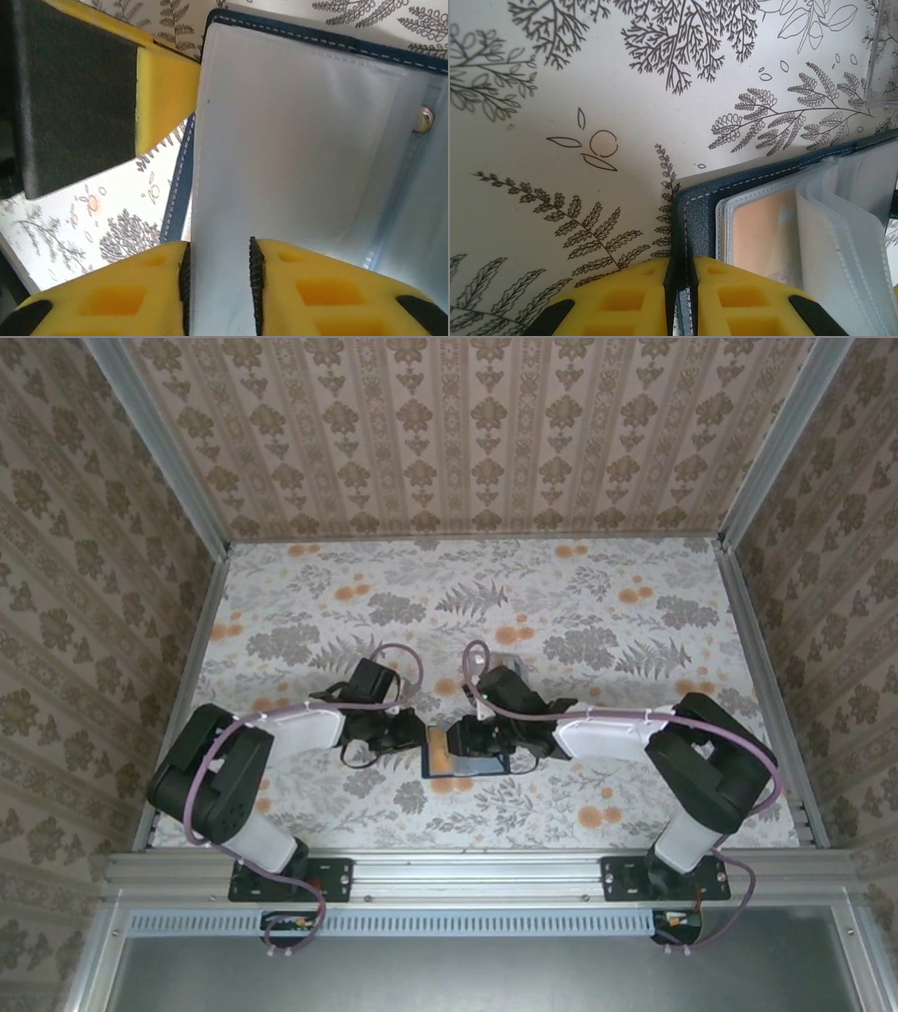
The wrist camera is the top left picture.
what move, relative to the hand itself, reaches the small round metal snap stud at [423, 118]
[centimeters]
5.5cm to the right, 2.9cm up, 2.0cm forward

